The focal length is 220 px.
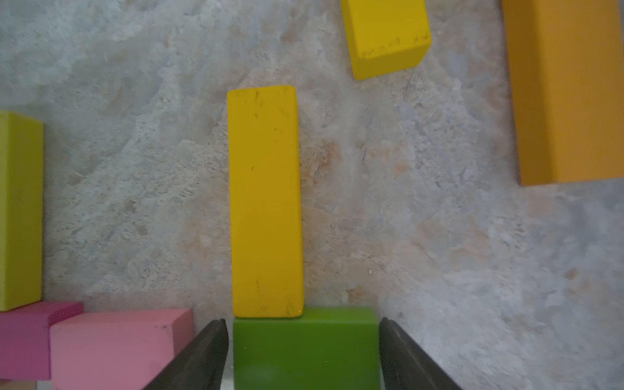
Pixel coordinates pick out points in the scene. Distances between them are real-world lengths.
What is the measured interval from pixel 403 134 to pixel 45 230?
173 millimetres

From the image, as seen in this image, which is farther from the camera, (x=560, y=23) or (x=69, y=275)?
(x=69, y=275)

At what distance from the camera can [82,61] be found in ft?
0.341

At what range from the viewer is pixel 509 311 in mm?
90

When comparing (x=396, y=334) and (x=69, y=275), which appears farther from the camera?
(x=69, y=275)

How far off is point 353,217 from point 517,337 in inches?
3.21

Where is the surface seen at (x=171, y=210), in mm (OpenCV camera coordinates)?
(-61, 3, 101)

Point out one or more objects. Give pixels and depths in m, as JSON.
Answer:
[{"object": "yellow block", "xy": [266, 202], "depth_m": 0.086}, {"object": "green block", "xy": [304, 351], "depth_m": 0.082}]

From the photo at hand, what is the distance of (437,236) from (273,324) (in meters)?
0.075

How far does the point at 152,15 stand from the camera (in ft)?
0.333

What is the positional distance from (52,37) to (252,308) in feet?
0.507

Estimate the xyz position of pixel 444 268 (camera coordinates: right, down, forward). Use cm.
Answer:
(6.0, 2.5, 9.2)

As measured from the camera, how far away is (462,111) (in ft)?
0.297

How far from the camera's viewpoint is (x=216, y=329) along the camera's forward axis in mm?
83

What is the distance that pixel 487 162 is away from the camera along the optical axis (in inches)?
3.54

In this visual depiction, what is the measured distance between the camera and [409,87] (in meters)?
0.092

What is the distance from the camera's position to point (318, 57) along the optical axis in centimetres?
9.5
